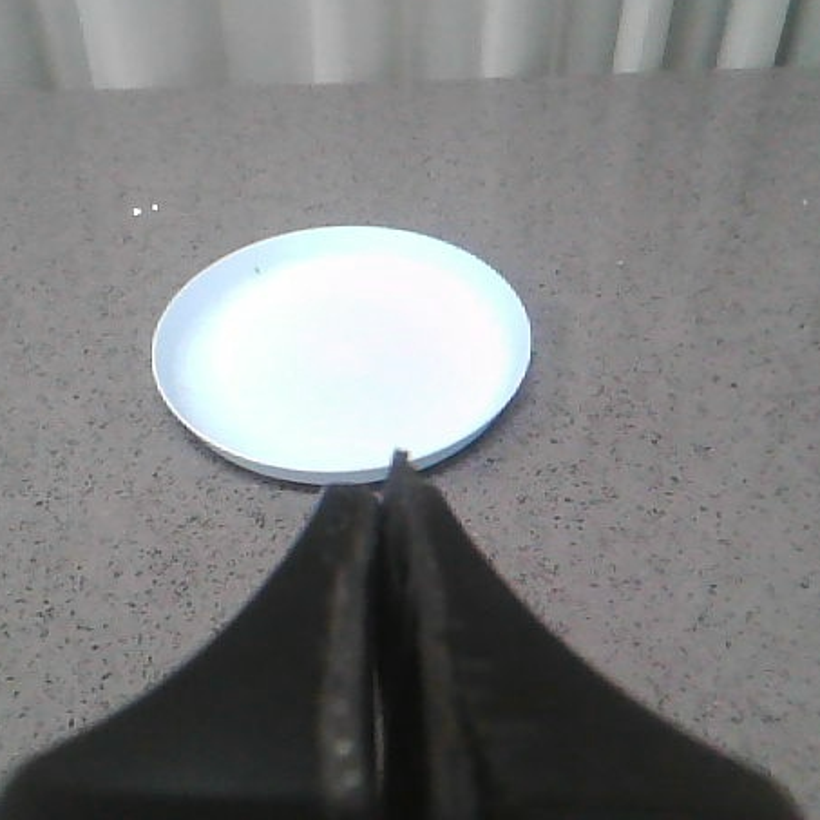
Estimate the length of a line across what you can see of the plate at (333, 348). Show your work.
Actual span: about 18.0 cm
Edge pixels: (152, 355), (529, 355)
Span in pixels = 529 - 152 = 377 px
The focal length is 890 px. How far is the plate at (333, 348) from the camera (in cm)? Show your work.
Depth = focal length * actual span / span in pixels = 890 * 18.0 / 377 = 42.5 cm
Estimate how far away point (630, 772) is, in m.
0.06
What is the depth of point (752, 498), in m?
0.37
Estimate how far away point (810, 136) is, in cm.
61.3
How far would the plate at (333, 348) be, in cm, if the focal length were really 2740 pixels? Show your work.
Depth = focal length * actual span / span in pixels = 2740 * 18.0 / 377 = 130.8 cm
